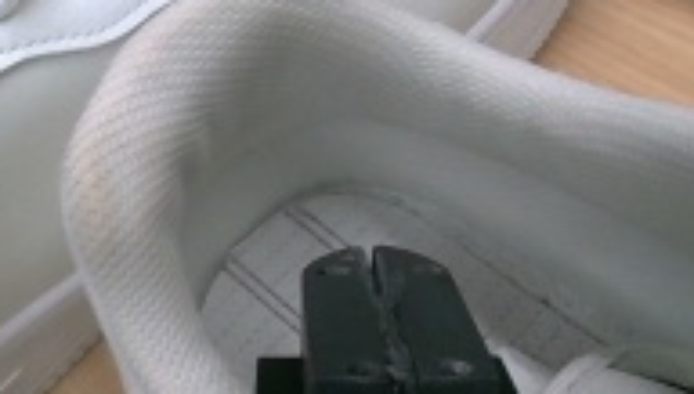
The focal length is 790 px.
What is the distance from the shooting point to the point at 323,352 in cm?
8.0

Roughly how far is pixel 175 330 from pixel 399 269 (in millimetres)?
28

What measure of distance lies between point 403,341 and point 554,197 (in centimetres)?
5.1

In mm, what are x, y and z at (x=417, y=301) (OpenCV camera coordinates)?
(8, 12, 90)

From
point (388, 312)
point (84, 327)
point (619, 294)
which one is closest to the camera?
point (388, 312)

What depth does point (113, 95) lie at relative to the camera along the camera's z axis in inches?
3.86

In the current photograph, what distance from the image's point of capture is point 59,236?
159 millimetres

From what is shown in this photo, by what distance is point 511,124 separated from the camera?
111 millimetres

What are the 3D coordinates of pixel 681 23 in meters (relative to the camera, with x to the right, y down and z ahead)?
(0.090, -0.046, 0.222)

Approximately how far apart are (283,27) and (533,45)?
120 mm

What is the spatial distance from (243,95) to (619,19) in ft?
0.49

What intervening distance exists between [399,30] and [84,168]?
0.05 m

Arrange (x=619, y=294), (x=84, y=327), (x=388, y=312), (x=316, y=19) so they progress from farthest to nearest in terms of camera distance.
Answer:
(x=84, y=327), (x=619, y=294), (x=316, y=19), (x=388, y=312)

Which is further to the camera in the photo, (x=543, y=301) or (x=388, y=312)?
(x=543, y=301)

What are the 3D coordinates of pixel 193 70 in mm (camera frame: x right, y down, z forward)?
(-20, -16, 102)

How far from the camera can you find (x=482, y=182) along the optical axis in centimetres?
13.1

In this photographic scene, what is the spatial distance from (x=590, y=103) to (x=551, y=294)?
1.96 inches

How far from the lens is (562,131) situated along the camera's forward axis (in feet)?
0.35

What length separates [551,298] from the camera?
0.473 feet

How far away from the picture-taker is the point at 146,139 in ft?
0.32

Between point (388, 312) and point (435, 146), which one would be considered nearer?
point (388, 312)

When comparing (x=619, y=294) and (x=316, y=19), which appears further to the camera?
(x=619, y=294)

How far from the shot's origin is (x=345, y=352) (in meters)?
0.08
